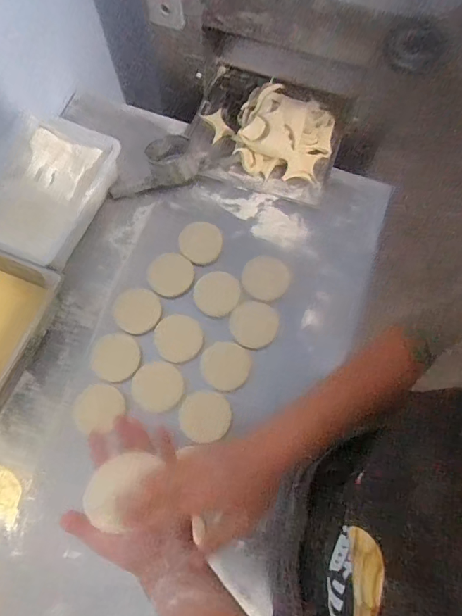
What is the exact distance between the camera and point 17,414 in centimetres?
77.1

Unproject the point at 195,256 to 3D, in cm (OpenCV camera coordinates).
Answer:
(-7.6, -11.0, 87.8)

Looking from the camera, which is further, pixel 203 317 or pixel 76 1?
pixel 76 1

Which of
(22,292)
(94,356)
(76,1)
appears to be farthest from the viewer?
(76,1)

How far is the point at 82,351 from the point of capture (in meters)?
0.815

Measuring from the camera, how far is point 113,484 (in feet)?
1.523

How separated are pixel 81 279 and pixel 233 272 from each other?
1.041 feet

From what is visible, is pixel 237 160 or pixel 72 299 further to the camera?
pixel 237 160

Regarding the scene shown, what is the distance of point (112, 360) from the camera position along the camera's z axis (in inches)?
32.10

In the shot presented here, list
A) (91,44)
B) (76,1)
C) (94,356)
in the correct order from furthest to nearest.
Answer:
(91,44)
(76,1)
(94,356)

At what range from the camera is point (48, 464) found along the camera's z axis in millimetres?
751

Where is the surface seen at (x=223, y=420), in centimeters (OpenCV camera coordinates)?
(-1.4, 21.2, 77.1)

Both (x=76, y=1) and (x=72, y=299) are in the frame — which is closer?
(x=72, y=299)

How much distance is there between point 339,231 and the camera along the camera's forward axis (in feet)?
2.927

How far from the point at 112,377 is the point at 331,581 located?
0.541 m

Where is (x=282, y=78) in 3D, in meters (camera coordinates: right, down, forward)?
(0.123, -0.553, 0.987)

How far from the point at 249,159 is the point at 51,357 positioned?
600 millimetres

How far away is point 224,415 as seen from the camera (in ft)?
2.543

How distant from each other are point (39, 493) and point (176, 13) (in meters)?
0.998

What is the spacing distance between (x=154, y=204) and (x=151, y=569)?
69.9cm

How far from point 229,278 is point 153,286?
15.9 centimetres

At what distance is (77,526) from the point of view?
1.505 feet

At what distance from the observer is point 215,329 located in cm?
83.3
